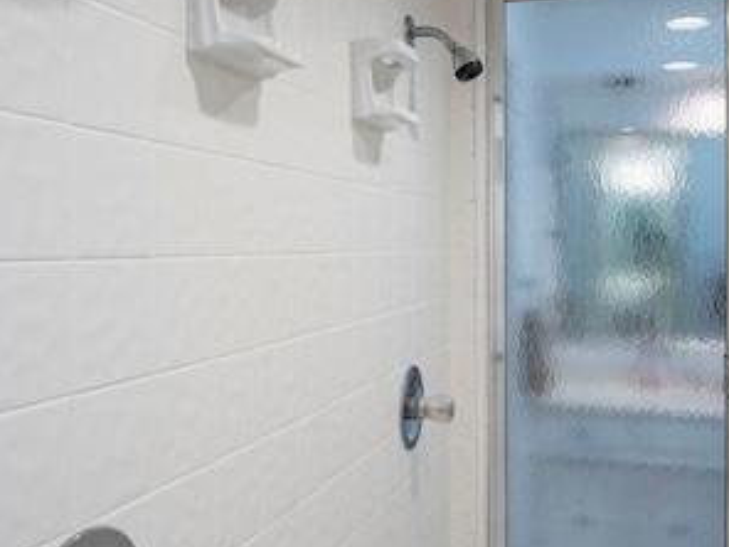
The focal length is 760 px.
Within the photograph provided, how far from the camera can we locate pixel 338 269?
1.30 metres

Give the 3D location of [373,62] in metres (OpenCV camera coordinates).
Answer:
(0.02, -0.37, 1.33)

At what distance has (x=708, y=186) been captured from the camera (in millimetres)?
1934

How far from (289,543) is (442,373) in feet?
3.12

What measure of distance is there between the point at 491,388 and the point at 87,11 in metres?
1.61

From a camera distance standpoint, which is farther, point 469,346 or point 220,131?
point 469,346

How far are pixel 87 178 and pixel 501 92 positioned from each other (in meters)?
1.56

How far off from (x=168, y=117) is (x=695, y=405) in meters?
1.66

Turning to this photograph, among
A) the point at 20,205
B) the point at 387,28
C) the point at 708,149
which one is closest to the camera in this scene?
the point at 20,205

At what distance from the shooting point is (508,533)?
2.13m

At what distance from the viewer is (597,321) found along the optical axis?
80.0 inches

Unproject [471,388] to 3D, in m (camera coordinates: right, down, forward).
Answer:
(0.30, 0.31, 2.07)

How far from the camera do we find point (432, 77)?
190 centimetres

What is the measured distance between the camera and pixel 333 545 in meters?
1.28

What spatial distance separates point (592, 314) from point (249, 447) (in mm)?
1295

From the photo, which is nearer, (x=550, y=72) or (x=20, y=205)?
(x=20, y=205)

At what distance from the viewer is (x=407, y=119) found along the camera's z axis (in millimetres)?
1400

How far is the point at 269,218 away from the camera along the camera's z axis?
1.05 metres

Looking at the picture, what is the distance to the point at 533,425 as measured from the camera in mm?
2105

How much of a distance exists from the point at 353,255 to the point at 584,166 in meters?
0.94

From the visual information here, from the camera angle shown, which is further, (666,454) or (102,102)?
(666,454)

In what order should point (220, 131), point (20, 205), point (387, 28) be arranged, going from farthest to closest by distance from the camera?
point (387, 28) > point (220, 131) > point (20, 205)

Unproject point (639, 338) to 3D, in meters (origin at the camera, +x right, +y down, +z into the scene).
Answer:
(0.74, 0.17, 2.00)
